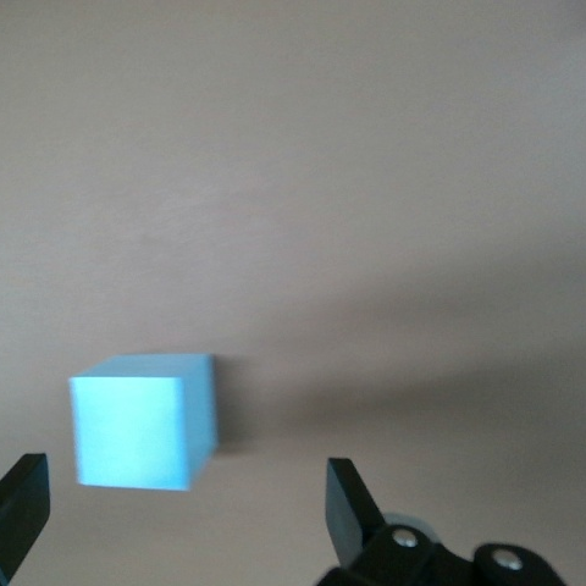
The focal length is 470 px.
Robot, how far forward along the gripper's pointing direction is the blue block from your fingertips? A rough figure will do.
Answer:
about 8 centimeters
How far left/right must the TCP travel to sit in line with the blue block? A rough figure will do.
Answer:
left: 3 centimeters
